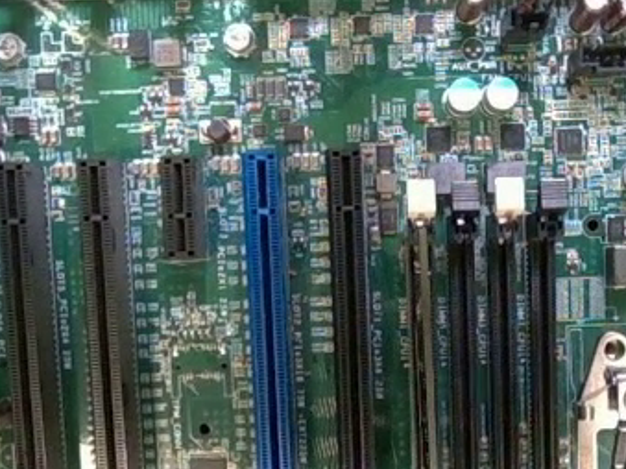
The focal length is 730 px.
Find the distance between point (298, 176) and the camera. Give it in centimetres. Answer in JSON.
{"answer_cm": 19.2}
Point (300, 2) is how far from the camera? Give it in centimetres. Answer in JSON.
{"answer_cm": 19.4}
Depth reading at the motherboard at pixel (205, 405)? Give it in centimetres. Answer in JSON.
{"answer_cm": 19.2}
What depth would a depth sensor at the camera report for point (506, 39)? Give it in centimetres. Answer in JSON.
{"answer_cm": 18.6}
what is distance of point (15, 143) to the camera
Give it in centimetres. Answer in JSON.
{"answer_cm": 19.8}
